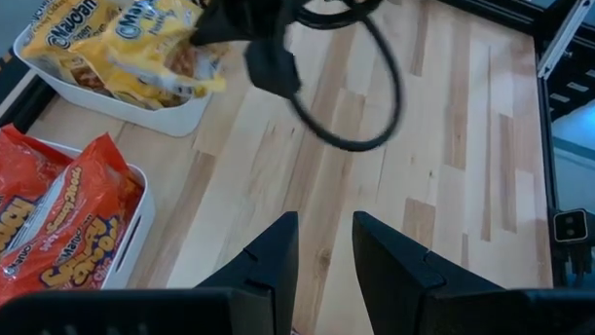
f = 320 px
Query: distance from camera to point (x=497, y=74)?
[A] 24.7 cm [B] 16.0 cm [C] 58.8 cm [D] 38.1 cm
Result: C
Query: Quick check: how far is point (x=497, y=74) from point (x=566, y=142)?
[A] 148.0 cm [B] 282.8 cm [C] 1033.5 cm [D] 540.7 cm
Result: A
Query: Under 100 cm from the camera, point (x=566, y=142)?
[A] Yes [B] No
Result: B
Query: Give the depth of point (x=55, y=55) relative to the camera.
[A] 33.4 cm [B] 9.4 cm [C] 17.8 cm
Result: A
Query: Identify the one closer to the camera: point (x=425, y=233) or point (x=274, y=85).
[A] point (x=274, y=85) [B] point (x=425, y=233)
Result: A
Query: Can you see whether point (x=467, y=218) or point (x=83, y=21) is farther from the camera?
[A] point (x=83, y=21) [B] point (x=467, y=218)
Result: B
